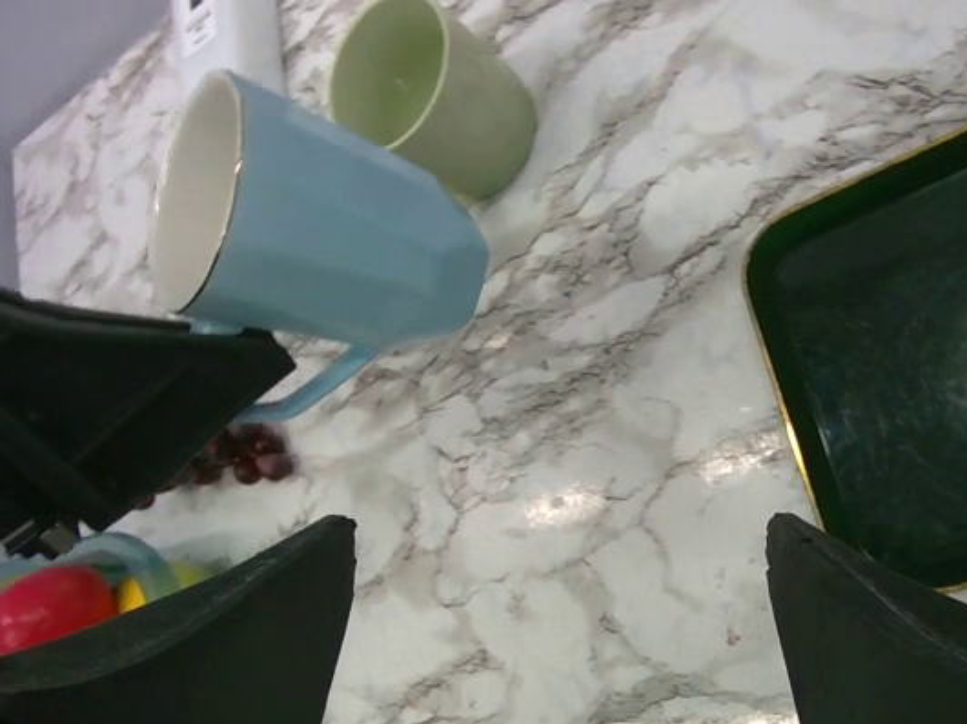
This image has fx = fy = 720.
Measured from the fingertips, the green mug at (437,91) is 29.1 cm away.
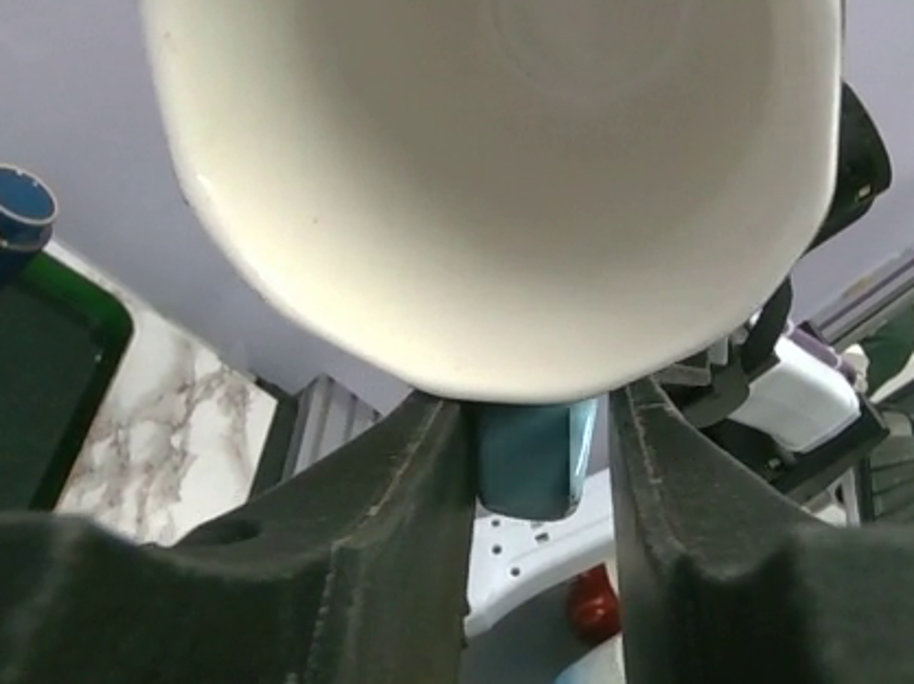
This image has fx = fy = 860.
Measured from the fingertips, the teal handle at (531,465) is 2.4 cm away.
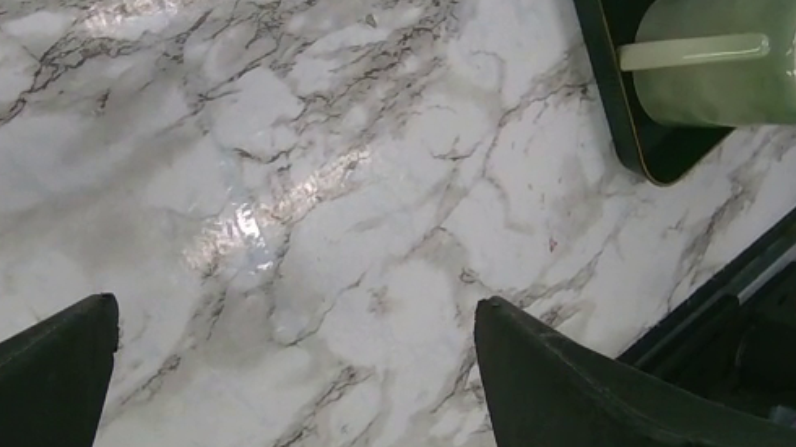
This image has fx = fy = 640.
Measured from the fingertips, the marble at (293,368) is 17.3 cm away.
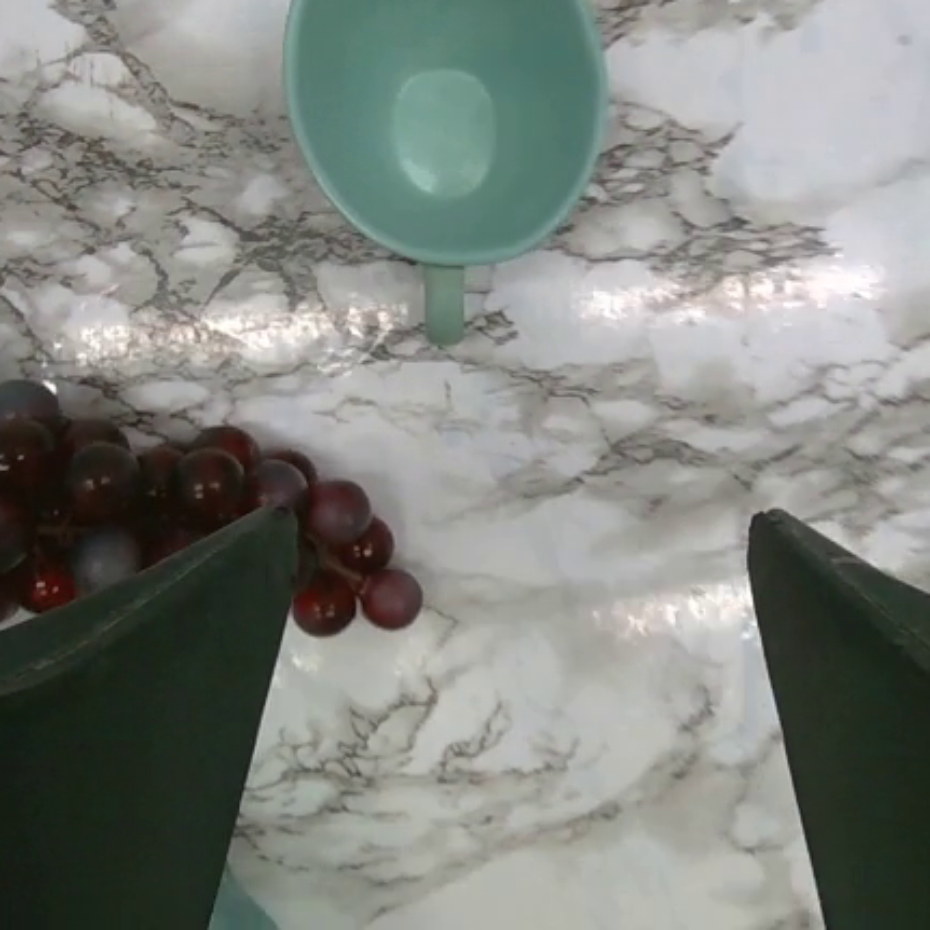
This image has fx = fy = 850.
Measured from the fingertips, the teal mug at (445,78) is 18.7 cm away.
